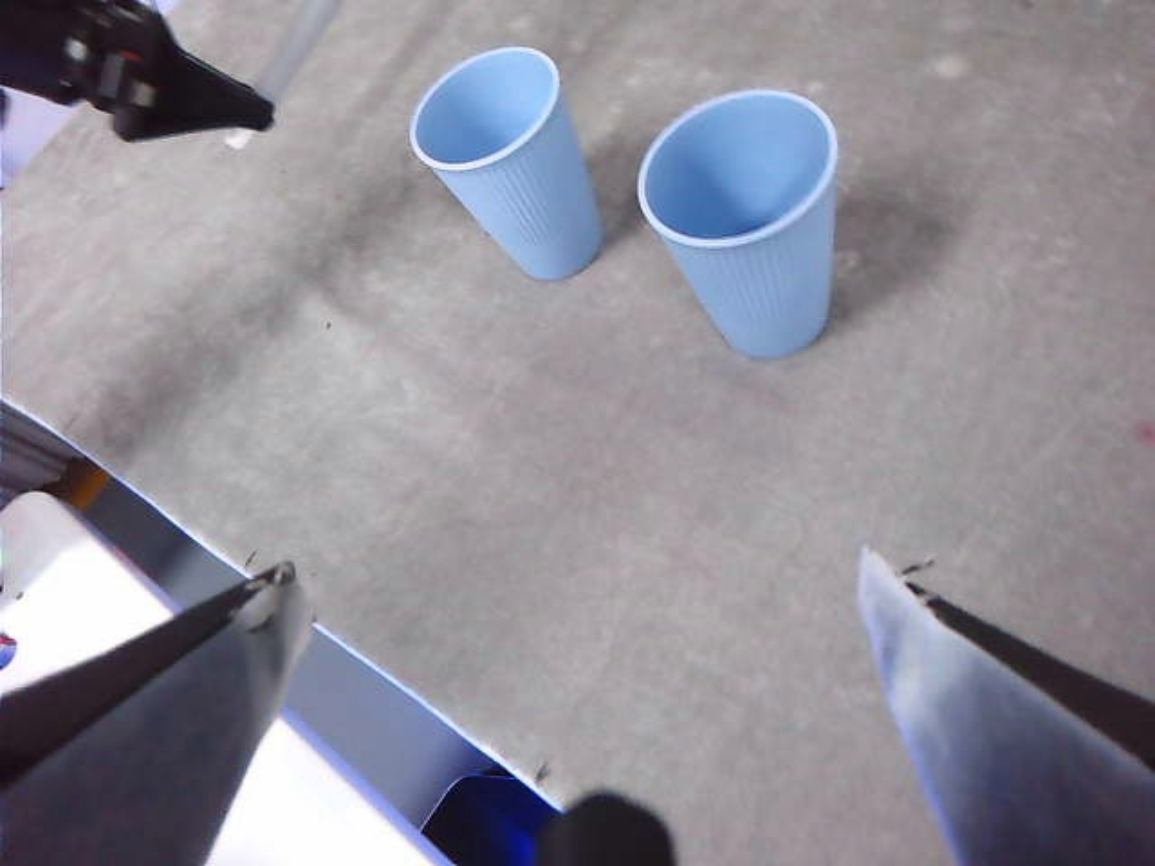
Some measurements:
The ribbed blue cup at (735, 181) lies at roughly 15.2 inches from the camera.
The breadth of the ribbed blue cup at (735, 181) is about 3.0 inches.
The longest visible dimension of the ribbed blue cup at (735, 181) is 4.6 inches.
